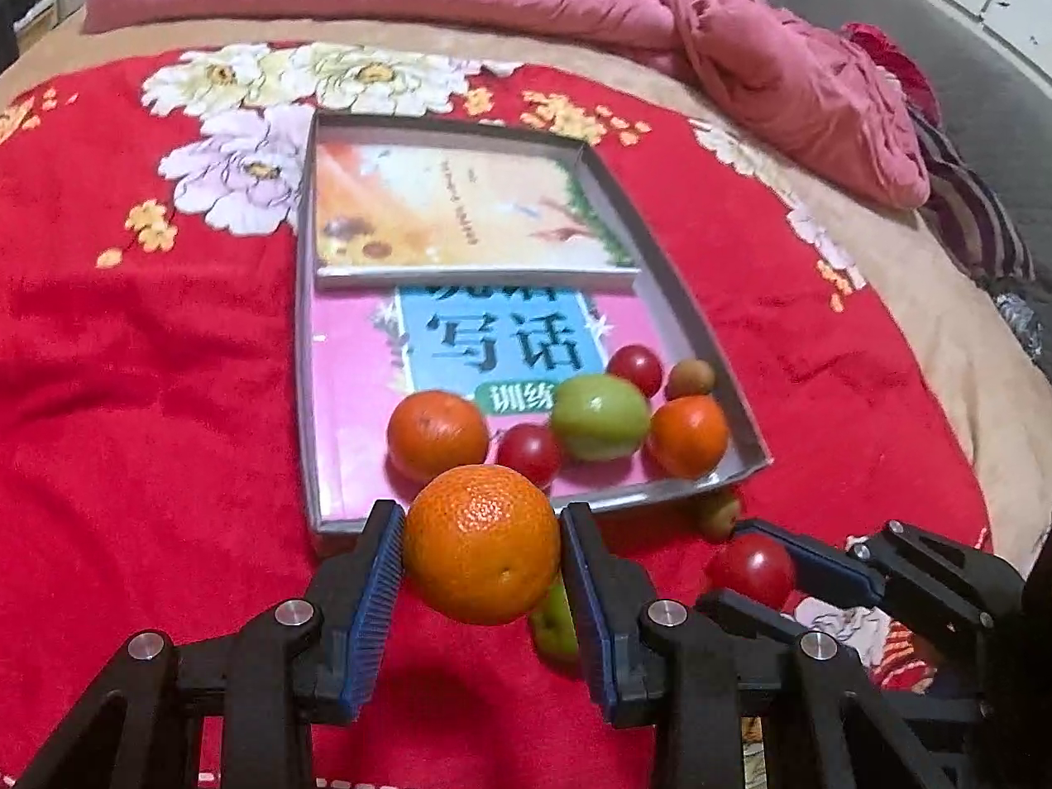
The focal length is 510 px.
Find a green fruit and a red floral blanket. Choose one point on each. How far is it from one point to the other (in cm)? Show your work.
Green fruit: pixel (600, 413), depth ≈ 22.2 cm
Red floral blanket: pixel (67, 439), depth ≈ 18.3 cm
Gap in the image plane ≈ 25.2 cm
Depth gap = 22.2 − 18.3 = 3.9 cm
Total distance = √(gap in the image plane² + depth gap²) = √(25.2² + 3.9²) = 25.5 cm
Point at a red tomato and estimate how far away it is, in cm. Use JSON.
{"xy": [752, 566], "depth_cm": 12.7}
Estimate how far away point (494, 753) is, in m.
0.163
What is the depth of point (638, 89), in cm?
58.7
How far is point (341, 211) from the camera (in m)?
0.289
